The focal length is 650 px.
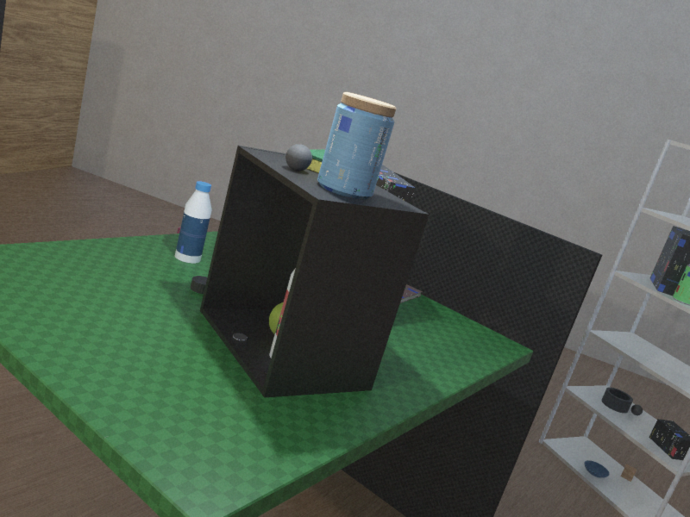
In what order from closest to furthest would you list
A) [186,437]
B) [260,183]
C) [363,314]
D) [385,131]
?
[186,437], [385,131], [363,314], [260,183]

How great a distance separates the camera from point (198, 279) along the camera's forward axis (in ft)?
3.994

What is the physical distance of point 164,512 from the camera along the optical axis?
2.266 ft

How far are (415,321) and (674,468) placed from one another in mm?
1250

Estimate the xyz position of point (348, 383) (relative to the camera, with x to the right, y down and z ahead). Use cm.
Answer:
(0.5, 19.3, 100.1)

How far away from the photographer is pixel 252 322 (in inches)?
44.34

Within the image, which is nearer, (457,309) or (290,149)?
(290,149)

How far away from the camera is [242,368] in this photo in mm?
987

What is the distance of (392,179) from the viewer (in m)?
1.193

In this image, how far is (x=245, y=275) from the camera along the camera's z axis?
1143 mm

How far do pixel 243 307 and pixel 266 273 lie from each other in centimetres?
7.3

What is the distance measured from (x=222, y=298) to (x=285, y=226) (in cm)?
16.8

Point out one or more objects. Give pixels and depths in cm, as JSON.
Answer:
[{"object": "bottle", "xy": [194, 225], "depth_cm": 131.2}, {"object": "jar", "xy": [356, 146], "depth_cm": 88.0}, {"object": "ball", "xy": [298, 157], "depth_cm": 96.0}]

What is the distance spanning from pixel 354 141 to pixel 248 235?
31.8cm

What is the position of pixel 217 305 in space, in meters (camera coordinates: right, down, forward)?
(-0.222, 0.082, 1.139)

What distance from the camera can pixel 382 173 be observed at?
122.8 cm

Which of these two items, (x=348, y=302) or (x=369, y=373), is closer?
(x=348, y=302)

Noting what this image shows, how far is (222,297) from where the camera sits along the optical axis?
3.730ft
